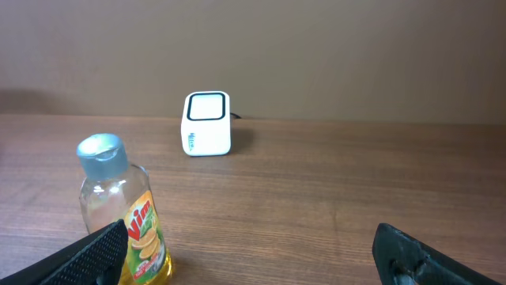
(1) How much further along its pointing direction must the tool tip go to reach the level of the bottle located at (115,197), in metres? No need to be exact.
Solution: About 0.09m.
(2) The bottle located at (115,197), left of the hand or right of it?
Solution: Left, that's it.
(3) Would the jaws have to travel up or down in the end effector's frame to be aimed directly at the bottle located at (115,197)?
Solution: It's down in the gripper's frame.
